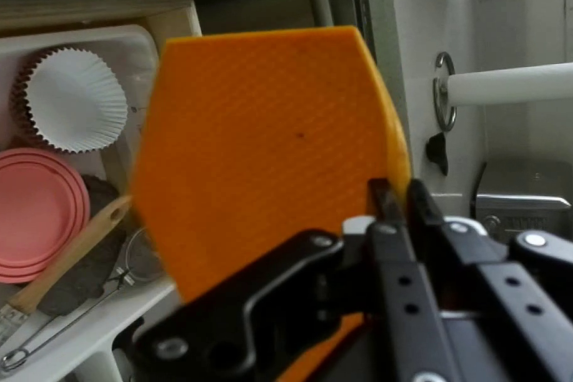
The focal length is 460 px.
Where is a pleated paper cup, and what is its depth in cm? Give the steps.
Position in the image: (69, 107)
Edge pixels: (68, 47), (68, 152)
Size in the image = 152 − 47 = 105 px
Physical size ≈ 7.3 cm
Distance = focal length × physical size ÷ size in the image = 460 × 7.3 ÷ 105 = 32.0 cm
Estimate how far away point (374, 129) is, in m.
0.181
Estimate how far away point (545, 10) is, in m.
1.021
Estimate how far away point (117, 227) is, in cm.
37.8
